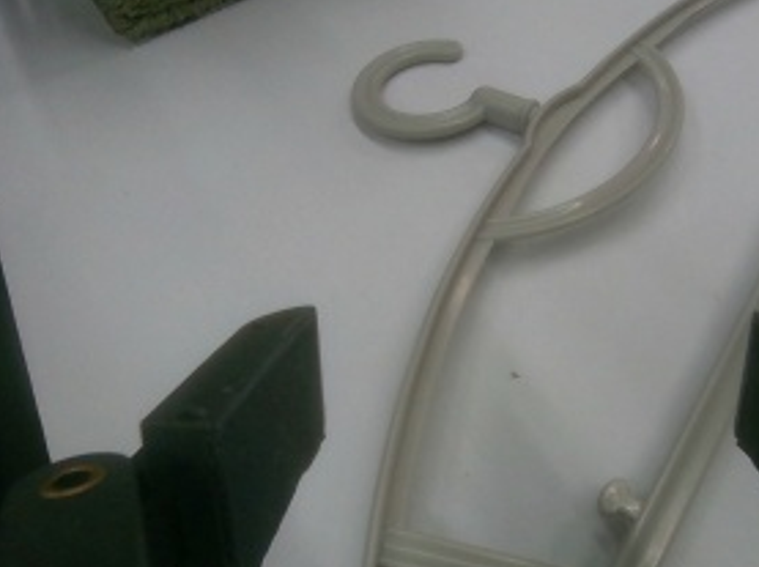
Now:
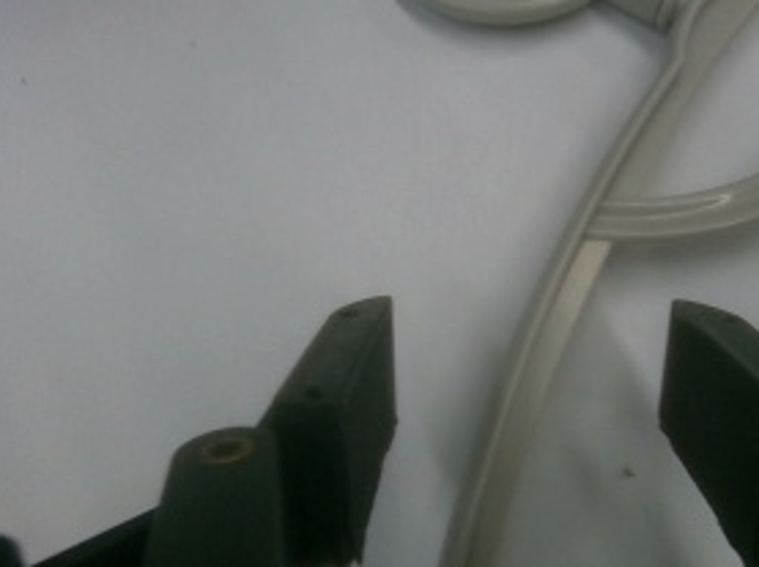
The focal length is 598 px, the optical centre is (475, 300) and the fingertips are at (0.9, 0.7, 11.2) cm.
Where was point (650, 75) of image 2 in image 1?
[513, 155]
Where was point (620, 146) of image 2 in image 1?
[496, 190]
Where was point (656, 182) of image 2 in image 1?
[521, 208]
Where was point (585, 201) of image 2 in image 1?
[474, 220]
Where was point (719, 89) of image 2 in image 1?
[558, 161]
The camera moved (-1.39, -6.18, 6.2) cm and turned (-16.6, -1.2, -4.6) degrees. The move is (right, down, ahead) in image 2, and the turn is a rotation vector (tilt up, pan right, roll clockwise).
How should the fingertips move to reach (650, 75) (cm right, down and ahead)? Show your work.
Same point in image 1: (513, 155)
Lens distortion: small
Without the rotation = (513, 155) rotated by (16.6, 1.2, 4.6) degrees = (552, -44)
Shift in y = -44 - 75 = -119 px
Pixels from centre = -44 - 300 = -344 px
Depth = (focal length * move down - pixels from centre * move ahead) / shift = (598 * (-6.18) - (-344) * 6.2) / (-119) = (-3695.64 - (-2132.8)) / (-119) = -1562.84 / (-119) = 13.1 cm
Right of the camera = (x - centre x) * depth / focal length = (650 - 475) * 13.1 / 598 = 3.8 cm
Down from the camera = (y - centre y) * depth / focal length = (75 - 300) * 13.1 / 598 = -4.9 cm
From the fingertips = (right, down, depth) - fingertips = (3.8, -4.9, 13.1) - (0.9, 0.7, 11.2) = (2.9, -5.6, 1.9) cm
Between the fingers? no
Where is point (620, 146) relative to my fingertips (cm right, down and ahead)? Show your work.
Same point in image 1: (496, 190)
Lens distortion: small
Without the rotation = (496, 190) rotated by (16.6, 1.2, 4.6) degrees = (529, -2)
Shift in y = -2 - 146 = -148 px
Pixels from centre = -2 - 300 = -302 px
Depth = (focal length * move down - pixels from centre * move ahead) / shift = (598 * (-6.18) - (-302) * 6.2) / (-148) = (-3695.64 - (-1872.4)) / (-148) = -1823.24 / (-148) = 12.3 cm
Right of the camera = (x - centre x) * depth / focal length = (620 - 475) * 12.3 / 598 = 3.0 cm
Down from the camera = (y - centre y) * depth / focal length = (146 - 300) * 12.3 / 598 = -3.2 cm
From the fingertips = (right, down, depth) - fingertips = (3.0, -3.2, 12.3) - (0.9, 0.7, 11.2) = (2.1, -3.9, 1.1) cm
Between the fingers? no
